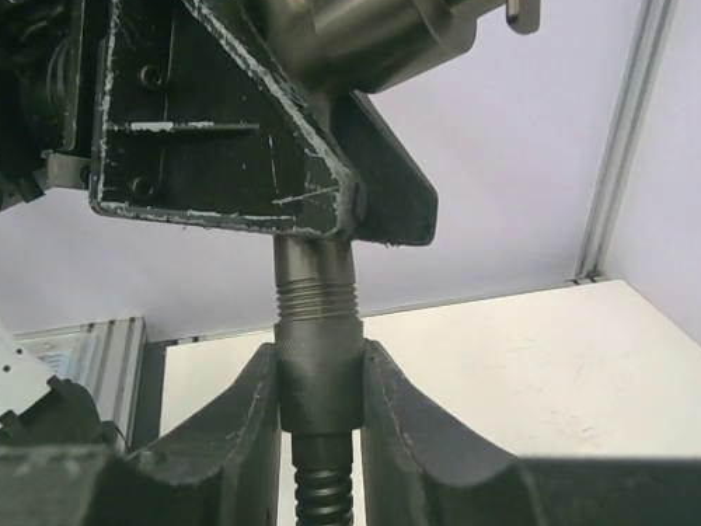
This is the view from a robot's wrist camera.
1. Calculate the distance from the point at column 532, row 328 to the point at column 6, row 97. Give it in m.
0.687 m
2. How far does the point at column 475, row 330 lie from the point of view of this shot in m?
0.766 m
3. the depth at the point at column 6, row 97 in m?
0.237 m
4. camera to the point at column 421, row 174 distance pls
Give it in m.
0.128 m
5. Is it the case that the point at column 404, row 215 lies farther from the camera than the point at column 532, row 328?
No
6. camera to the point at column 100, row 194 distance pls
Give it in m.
0.140 m
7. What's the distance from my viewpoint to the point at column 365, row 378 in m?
0.122 m
